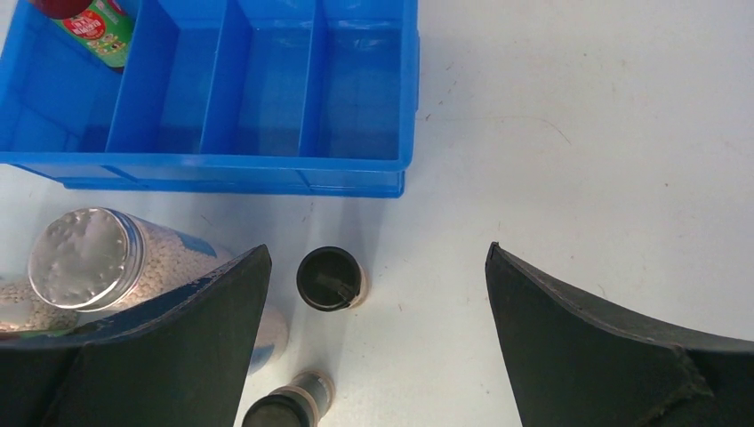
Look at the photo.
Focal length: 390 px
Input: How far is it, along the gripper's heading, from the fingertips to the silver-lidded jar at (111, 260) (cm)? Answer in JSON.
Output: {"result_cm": 2.9}
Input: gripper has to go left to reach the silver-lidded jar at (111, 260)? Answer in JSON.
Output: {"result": true}
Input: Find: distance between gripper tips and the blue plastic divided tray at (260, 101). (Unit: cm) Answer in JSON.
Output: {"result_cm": 29.8}
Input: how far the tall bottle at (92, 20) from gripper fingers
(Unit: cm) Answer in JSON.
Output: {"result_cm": 36.2}
